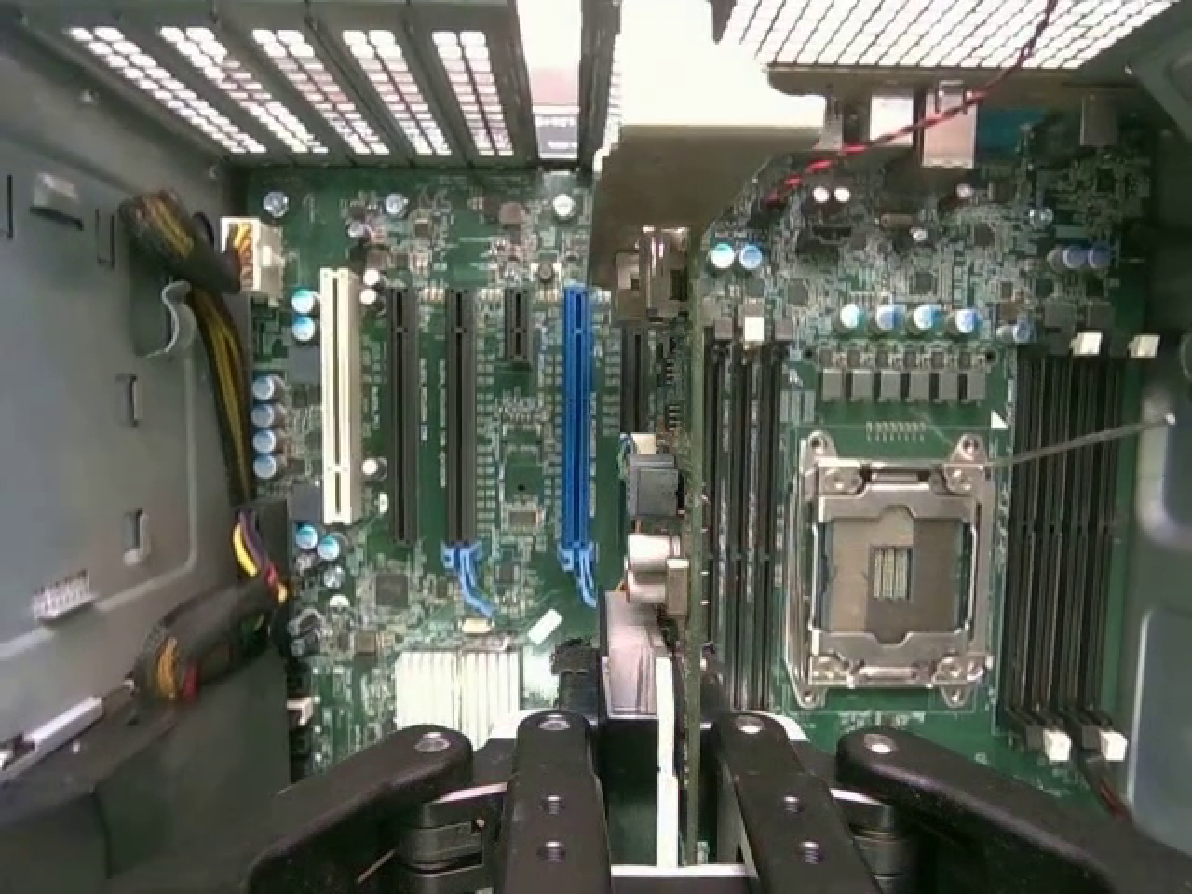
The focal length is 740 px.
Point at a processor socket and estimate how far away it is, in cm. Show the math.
Location: (891, 535)
Endpoints: (888, 685), (892, 460)
Size in the image = sqrt((892 - 888)^2 + (685 - 460)^2) = 225 px
Actual size ≈ 8.3 cm
Distance from the camera = focal length * actual size / size in the image = 740 * 8.3 / 225 = 27.3 cm
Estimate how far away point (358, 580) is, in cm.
26.4
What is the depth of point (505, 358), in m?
0.253
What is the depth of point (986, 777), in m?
0.094
